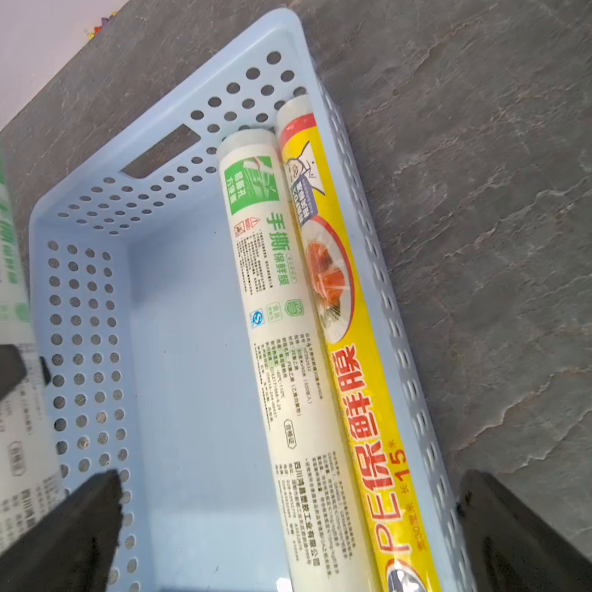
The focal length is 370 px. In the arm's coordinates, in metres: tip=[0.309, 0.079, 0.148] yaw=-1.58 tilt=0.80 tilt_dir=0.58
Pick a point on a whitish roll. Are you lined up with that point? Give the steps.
Whitish roll: at (281, 339)
Going straight down, the gripper lands at: (386, 437)
Error right in the image ≈ -0.054 m
Error up in the image ≈ 0.045 m
Image right, in the arm's axes = (cos(yaw), sin(yaw)) = (cos(-1.58), sin(-1.58)) = (-0.009, -1.000)
Image up, in the arm's axes = (-sin(yaw), cos(yaw)) = (1.000, -0.009)
Move = error right * image right + error up * image up = -0.054 * (-0.009, -1.000) + 0.045 * (1.000, -0.009) = (0.045, 0.054) m
Target = tip + move = (0.309, 0.079) + (0.045, 0.054) = (0.354, 0.133) m
Length of the move = sqrt(0.045^2 + 0.054^2) = 0.070 m
Lined up (within 0.02 m)? 0.070 >= 0.02, so no
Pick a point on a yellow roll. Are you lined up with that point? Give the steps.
Yellow roll: at (356, 395)
Going straight down, the gripper lands at: (386, 437)
Error right in the image ≈ -0.014 m
Error up in the image ≈ 0.018 m
Image right, in the arm's axes = (cos(yaw), sin(yaw)) = (cos(-1.58), sin(-1.58)) = (-0.009, -1.000)
Image up, in the arm's axes = (-sin(yaw), cos(yaw)) = (1.000, -0.009)
Move = error right * image right + error up * image up = -0.014 * (-0.009, -1.000) + 0.018 * (1.000, -0.009) = (0.018, 0.014) m
Target = tip + move = (0.309, 0.079) + (0.018, 0.014) = (0.327, 0.093) m
Length of the move = sqrt(0.018^2 + 0.014^2) = 0.023 m
Lined up (within 0.02 m)? 0.023 >= 0.02, so no
